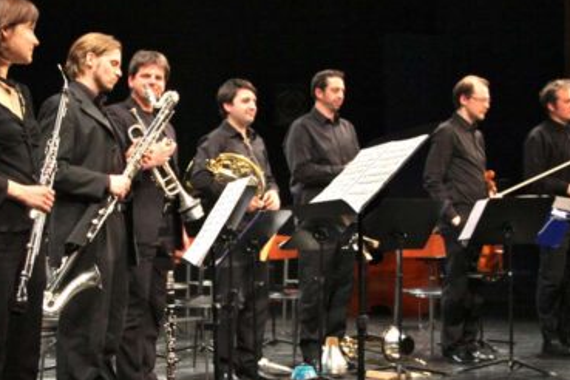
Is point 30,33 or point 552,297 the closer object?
point 30,33

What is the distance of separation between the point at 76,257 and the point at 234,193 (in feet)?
2.42

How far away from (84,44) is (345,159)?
2306mm

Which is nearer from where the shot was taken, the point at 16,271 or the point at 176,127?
the point at 16,271

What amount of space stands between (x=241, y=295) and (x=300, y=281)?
60cm

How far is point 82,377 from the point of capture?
449 cm

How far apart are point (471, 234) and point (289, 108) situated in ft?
14.5

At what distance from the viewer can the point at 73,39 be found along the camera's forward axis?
982 centimetres

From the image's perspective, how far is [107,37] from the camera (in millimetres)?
4877

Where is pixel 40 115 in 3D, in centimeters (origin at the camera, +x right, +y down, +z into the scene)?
(-110, -34, 472)

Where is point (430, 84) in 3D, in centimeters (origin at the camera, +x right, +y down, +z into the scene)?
(149, -109, 1096)

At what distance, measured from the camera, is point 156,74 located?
5.42 m

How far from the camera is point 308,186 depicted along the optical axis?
257 inches

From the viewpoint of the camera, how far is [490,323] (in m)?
9.51

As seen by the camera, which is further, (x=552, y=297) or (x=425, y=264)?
(x=425, y=264)

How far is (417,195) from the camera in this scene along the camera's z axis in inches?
429

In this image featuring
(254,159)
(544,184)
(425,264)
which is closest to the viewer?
(254,159)

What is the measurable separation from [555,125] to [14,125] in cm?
488

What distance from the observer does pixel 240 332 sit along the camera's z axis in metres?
6.24

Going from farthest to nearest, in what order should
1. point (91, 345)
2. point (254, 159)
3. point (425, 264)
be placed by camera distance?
point (425, 264) → point (254, 159) → point (91, 345)

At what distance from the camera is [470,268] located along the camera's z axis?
712 cm

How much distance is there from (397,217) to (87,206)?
2137mm

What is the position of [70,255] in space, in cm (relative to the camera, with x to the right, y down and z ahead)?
(-90, 27, 438)
